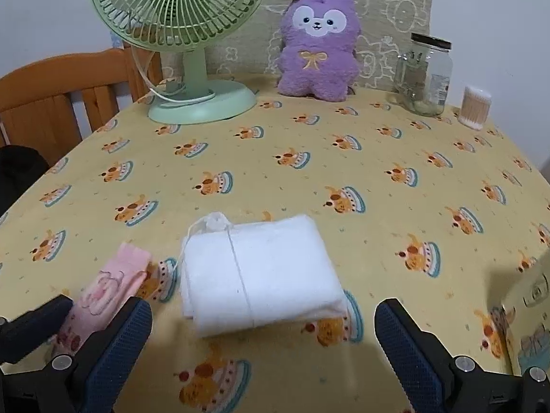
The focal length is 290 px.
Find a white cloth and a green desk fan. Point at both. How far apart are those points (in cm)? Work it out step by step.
White cloth: at (244, 276), depth: about 15.7 cm
Green desk fan: at (162, 2), depth: about 24.2 cm
Gap across the image: about 28.5 cm
Depth gap = 24.2 - 15.7 = 8.5 cm
Straight-line distance = sqrt(gap across the image^2 + depth gap^2) = sqrt(28.5^2 + 8.5^2) = 29.7 cm
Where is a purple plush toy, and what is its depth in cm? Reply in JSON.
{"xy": [321, 24], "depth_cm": 39.4}
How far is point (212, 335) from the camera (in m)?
0.154
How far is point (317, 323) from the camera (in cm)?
15.9
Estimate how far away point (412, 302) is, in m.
0.166
